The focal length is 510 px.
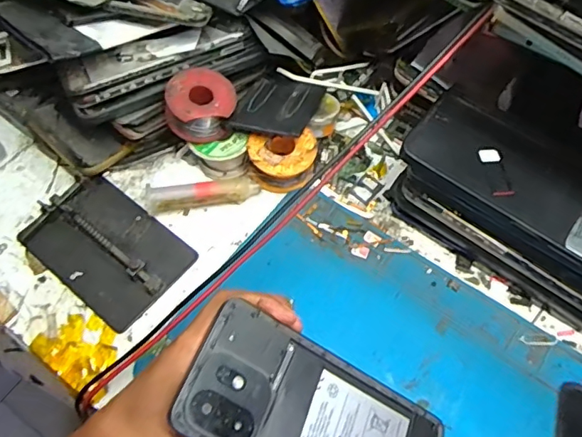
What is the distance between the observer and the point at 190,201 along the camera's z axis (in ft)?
1.308

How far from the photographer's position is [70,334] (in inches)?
14.03

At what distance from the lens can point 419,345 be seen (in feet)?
1.165

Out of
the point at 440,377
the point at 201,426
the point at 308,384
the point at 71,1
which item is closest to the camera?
the point at 201,426

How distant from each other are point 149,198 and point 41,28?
148mm

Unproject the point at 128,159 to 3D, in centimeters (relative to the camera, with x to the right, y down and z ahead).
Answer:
(-13.5, -4.9, 42.8)

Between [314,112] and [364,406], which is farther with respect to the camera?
[314,112]

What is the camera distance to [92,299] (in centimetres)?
37.0

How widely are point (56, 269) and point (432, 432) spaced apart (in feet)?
0.933

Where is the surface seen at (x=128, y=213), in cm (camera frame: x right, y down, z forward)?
(-12.9, -0.4, 40.8)

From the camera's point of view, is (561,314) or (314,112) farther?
(314,112)

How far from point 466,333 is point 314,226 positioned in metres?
0.134

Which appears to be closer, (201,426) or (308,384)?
(201,426)

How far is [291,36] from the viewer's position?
42.6cm

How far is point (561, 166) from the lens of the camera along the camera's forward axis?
348 millimetres

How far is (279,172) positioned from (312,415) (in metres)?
0.186

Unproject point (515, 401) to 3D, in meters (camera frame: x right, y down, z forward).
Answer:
(0.146, 0.119, 0.334)

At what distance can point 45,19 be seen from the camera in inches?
15.61

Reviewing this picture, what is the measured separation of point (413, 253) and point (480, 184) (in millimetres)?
77

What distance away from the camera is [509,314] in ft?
1.203

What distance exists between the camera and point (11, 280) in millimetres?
379

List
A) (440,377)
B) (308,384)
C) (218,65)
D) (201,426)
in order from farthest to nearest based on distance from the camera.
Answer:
(218,65)
(440,377)
(308,384)
(201,426)

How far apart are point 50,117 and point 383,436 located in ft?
1.154
